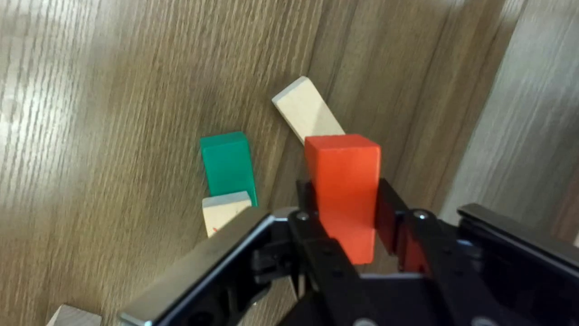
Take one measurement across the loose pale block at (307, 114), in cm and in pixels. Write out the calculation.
True size ≈ 3.0 cm
Opposite edges: (289, 126), (325, 103)
Size in the image = √((325 - 289)² + (126 - 103)²) = 43 px
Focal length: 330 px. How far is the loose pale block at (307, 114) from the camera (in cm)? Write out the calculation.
Distance = focal length × true size / size in the image = 330 × 3.0 / 43 = 23.0 cm
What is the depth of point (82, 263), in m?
0.23
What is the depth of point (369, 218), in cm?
16.1
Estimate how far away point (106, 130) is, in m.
0.21
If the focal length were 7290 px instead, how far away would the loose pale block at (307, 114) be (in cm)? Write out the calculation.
Distance = focal length × true size / size in the image = 7290 × 3.0 / 43 = 508.6 cm
